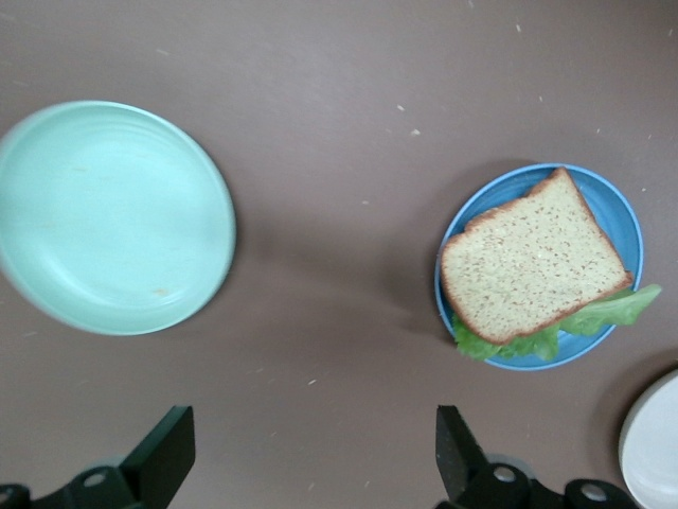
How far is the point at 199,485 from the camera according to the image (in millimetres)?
434

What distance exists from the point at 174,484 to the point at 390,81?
326 millimetres

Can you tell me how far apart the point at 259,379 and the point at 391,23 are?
345 mm

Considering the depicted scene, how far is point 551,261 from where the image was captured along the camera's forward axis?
1.105ft

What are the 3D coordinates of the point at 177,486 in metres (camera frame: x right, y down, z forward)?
(-0.055, 0.076, 0.135)

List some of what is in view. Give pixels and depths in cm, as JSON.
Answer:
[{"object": "sandwich", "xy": [531, 270], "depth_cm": 33.9}, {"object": "blue plate", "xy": [628, 217], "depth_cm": 36.1}]

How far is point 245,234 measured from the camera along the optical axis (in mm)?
373

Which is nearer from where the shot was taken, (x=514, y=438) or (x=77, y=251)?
(x=77, y=251)

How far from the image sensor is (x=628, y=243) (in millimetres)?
371

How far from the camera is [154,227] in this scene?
0.36m

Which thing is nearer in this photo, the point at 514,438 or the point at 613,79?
the point at 613,79

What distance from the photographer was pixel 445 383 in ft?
1.38

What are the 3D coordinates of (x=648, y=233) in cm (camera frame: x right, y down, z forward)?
(29.6, -2.4, 39.3)

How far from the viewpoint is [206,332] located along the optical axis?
393 mm

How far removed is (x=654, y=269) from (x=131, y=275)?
501 millimetres

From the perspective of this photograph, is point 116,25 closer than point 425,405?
Yes

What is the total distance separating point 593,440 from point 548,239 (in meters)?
0.27

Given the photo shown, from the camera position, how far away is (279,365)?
1.330 ft
